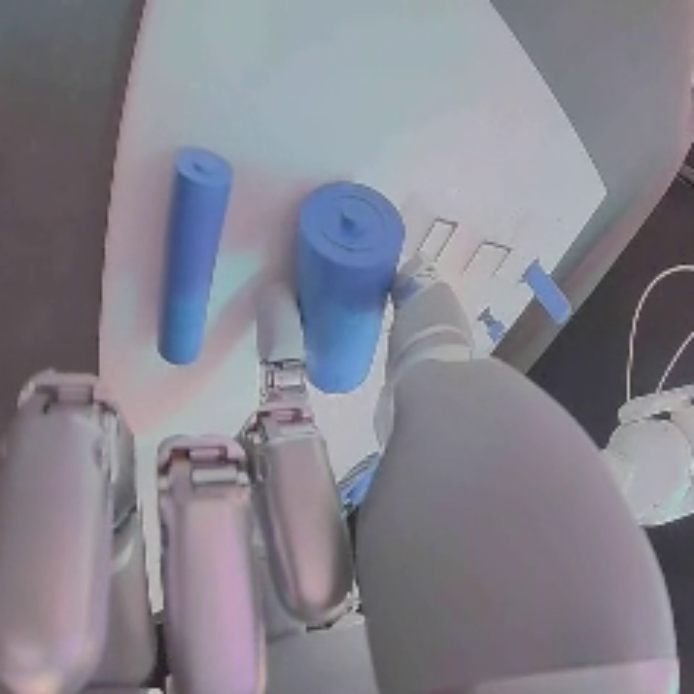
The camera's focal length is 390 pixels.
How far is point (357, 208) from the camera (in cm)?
11.2
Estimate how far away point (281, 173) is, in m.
0.103
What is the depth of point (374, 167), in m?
0.123
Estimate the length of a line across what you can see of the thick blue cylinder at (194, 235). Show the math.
Physical size ≈ 4.8 cm
Edges: (178, 363), (206, 152)
Size in pixels = √((206 − 178)² + (363 − 152)²) = 213 px
